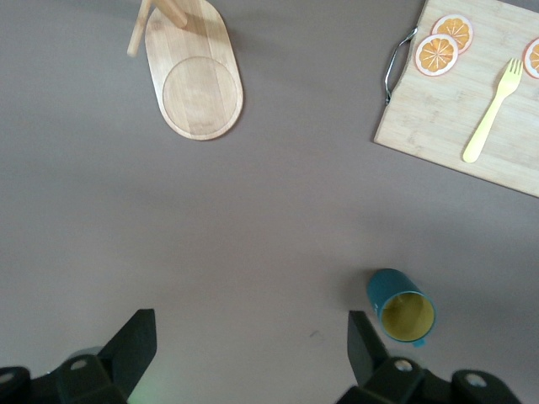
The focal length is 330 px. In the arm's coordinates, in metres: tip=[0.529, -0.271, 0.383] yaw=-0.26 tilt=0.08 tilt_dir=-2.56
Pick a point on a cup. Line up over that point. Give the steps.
Cup: at (405, 310)
Where the gripper would land: (278, 208)
Error right in the image ≈ 0.206 m
Error up in the image ≈ -0.166 m
Image right, in the arm's axes = (cos(yaw), sin(yaw)) = (cos(-0.26), sin(-0.26)) = (0.966, -0.257)
Image up, in the arm's axes = (-sin(yaw), cos(yaw)) = (0.257, 0.966)
Move = error right · image right + error up · image up = 0.206 · (0.966, -0.257) + (-0.166) · (0.257, 0.966) = (0.156, -0.213) m
New position = tip + move = (0.529, -0.271) + (0.156, -0.213) = (0.685, -0.484) m
Distance to move = √(0.156² + (-0.213)²) = 0.264 m
Lined up before moving (within 0.02 m)? 0.264 ≥ 0.02, so no
